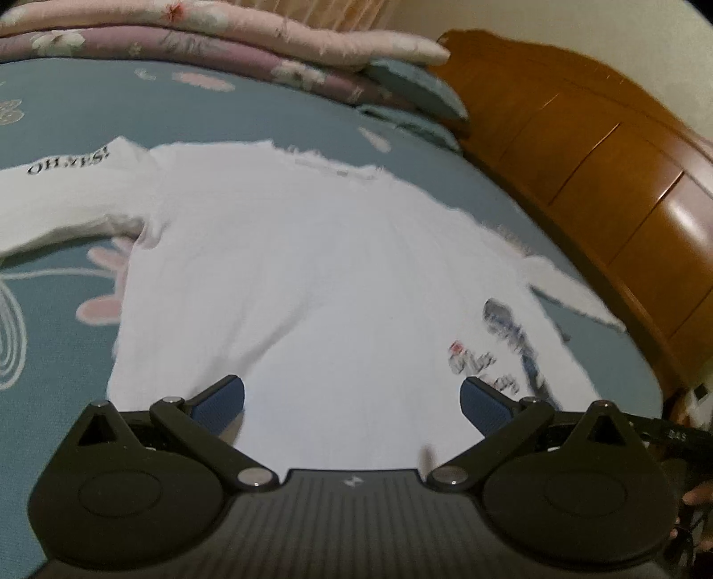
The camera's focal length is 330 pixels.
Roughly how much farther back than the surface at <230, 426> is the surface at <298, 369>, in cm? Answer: 4.2 cm
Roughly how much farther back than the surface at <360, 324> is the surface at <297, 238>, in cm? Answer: 4.1 cm
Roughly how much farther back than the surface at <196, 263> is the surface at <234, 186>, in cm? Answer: 8.9 cm
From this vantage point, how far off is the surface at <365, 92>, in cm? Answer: 92.3 cm
